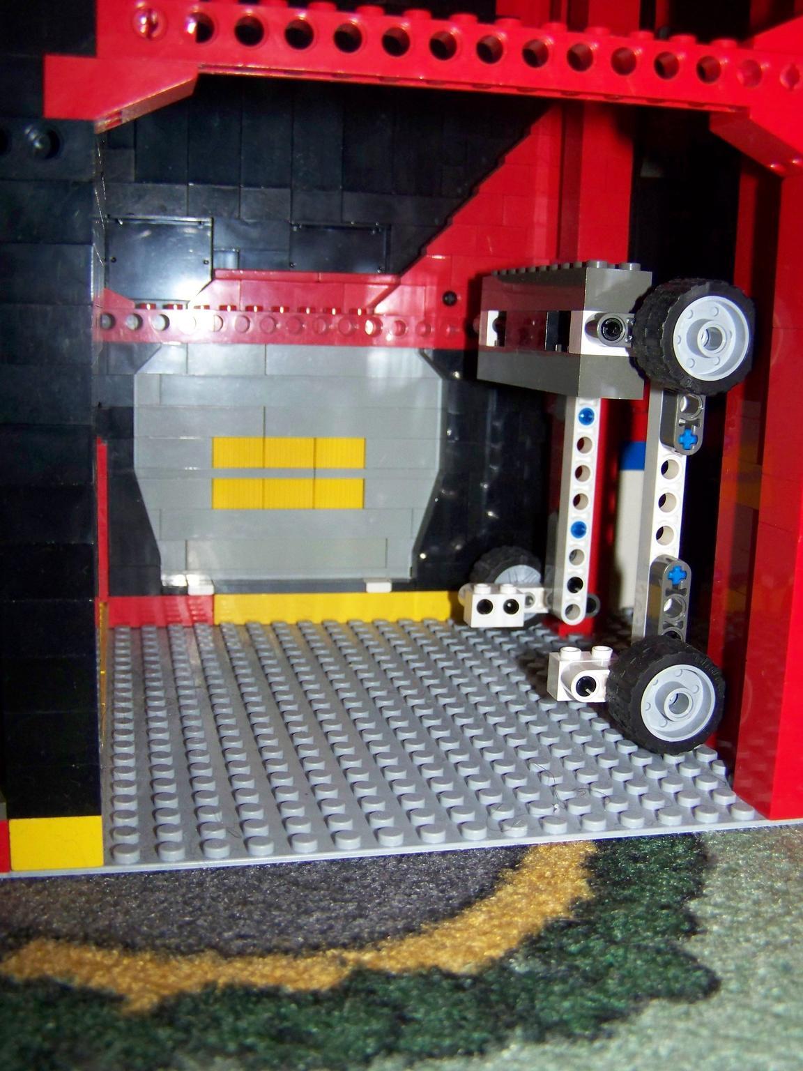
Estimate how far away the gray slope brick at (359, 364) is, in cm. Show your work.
Endpoints: (266, 359), (430, 365)
Physical size ≈ 5.2 cm
Size in the image = √((430 − 266)² + (365 − 359)²) = 164 px
Focal length ≈ 1180 px
Depth = focal length × physical size / size in the image = 1180 × 5.2 / 164 = 37.4 cm
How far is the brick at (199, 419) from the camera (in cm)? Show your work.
Endpoints: (134, 421), (263, 422)
Physical size ≈ 4.0 cm
Size in the image = √((263 − 134)² + (422 − 421)²) = 129 px
Depth = focal length × physical size / size in the image = 1180 × 4.0 / 129 = 36.6 cm
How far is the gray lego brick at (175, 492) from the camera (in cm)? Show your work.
Endpoints: (141, 492), (211, 492)
Physical size ≈ 2.2 cm
Size in the image = 211 − 141 = 70 px
Depth = focal length × physical size / size in the image = 1180 × 2.2 / 70 = 37.1 cm
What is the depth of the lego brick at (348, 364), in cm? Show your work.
Endpoints: (265, 359), (430, 365)
Physical size ≈ 5.2 cm
Size in the image = √((430 − 265)² + (365 − 359)²) = 165 px
Depth = focal length × physical size / size in the image = 1180 × 5.2 / 165 = 37.2 cm
